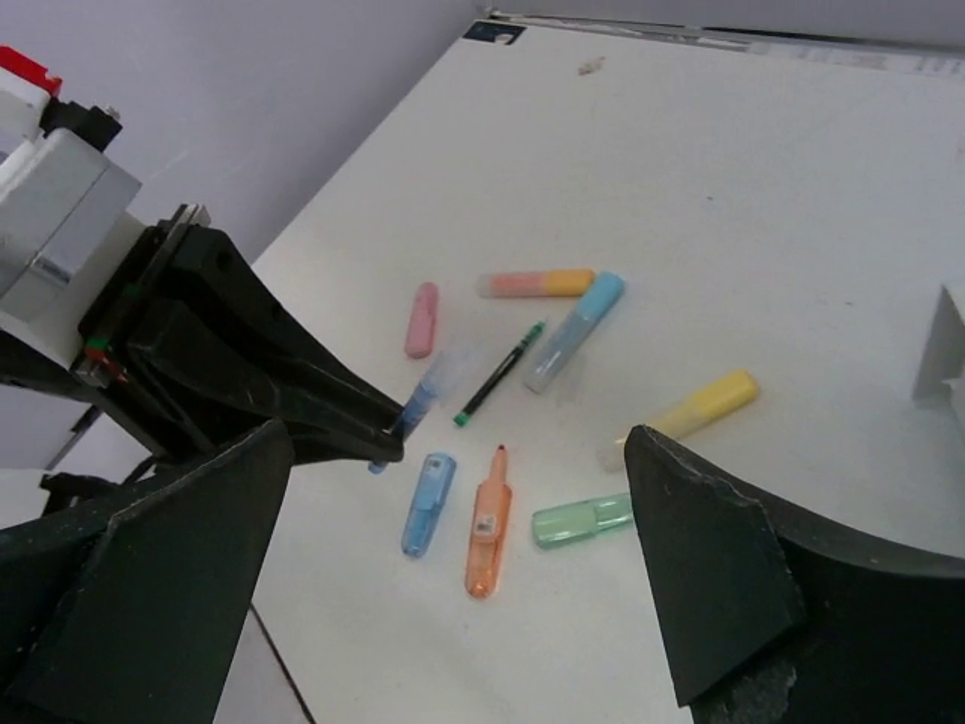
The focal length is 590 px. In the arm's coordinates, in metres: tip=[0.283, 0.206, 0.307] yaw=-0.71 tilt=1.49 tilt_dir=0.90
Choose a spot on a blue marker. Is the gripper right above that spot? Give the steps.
Blue marker: pixel (438, 474)
Where the gripper would land: (675, 631)
Gap right in the picture ≈ -0.167 m
Gap up in the picture ≈ 0.130 m
Picture right, in the arm's axes = (cos(yaw), sin(yaw)) = (cos(-0.71), sin(-0.71)) = (0.758, -0.652)
Picture up, in the arm's axes = (-sin(yaw), cos(yaw)) = (0.652, 0.758)
Move = gap right × picture right + gap up × picture up = -0.167 × (0.758, -0.652) + 0.130 × (0.652, 0.758) = (-0.042, 0.207) m
New position = tip + move = (0.283, 0.206) + (-0.042, 0.207) = (0.241, 0.413) m
Distance to move = √((-0.042)² + 0.207²) = 0.211 m
Lined up (within 0.02 m)? 0.211 ≥ 0.02, so no
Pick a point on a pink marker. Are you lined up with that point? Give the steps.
Pink marker: pixel (419, 335)
Where the gripper would land: (675, 631)
Gap right in the picture ≈ -0.193 m
Gap up in the picture ≈ 0.278 m
Picture right, in the arm's axes = (cos(yaw), sin(yaw)) = (cos(-0.71), sin(-0.71)) = (0.758, -0.652)
Picture up, in the arm's axes = (-sin(yaw), cos(yaw)) = (0.652, 0.758)
Move = gap right × picture right + gap up × picture up = -0.193 × (0.758, -0.652) + 0.278 × (0.652, 0.758) = (0.035, 0.337) m
New position = tip + move = (0.283, 0.206) + (0.035, 0.337) = (0.318, 0.543) m
Distance to move = √(0.035² + 0.337²) = 0.339 m
Lined up (within 0.02 m)? 0.339 ≥ 0.02, so no
